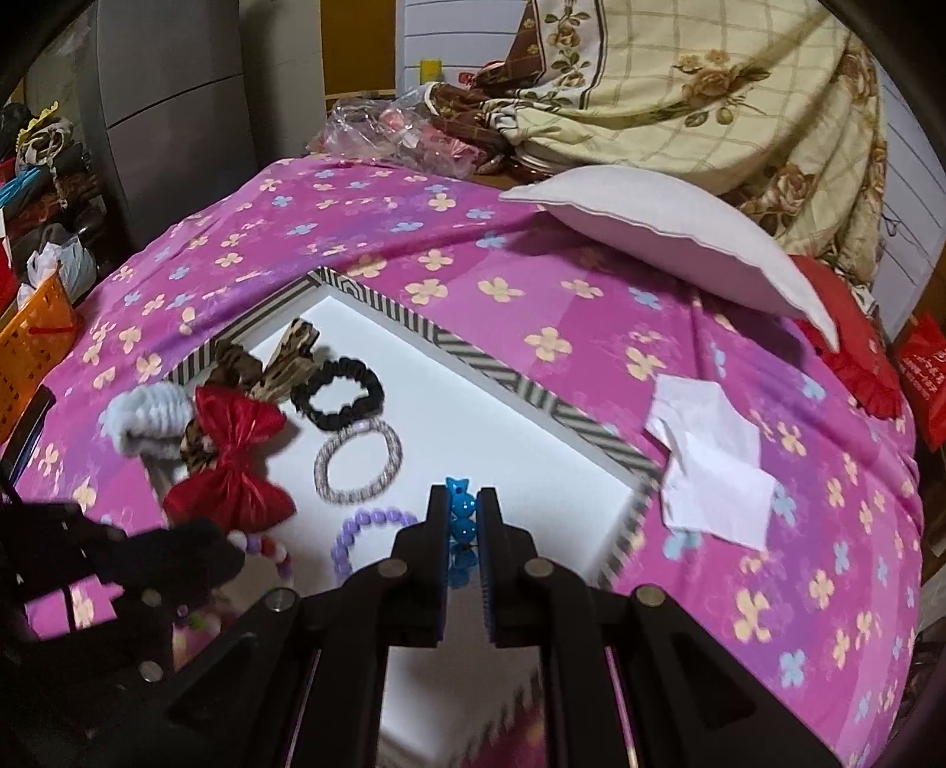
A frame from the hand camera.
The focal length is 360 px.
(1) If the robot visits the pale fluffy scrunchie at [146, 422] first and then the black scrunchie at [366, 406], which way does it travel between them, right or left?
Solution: right
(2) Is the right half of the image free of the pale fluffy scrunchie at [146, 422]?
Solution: yes
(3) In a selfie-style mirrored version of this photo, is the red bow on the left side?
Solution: no
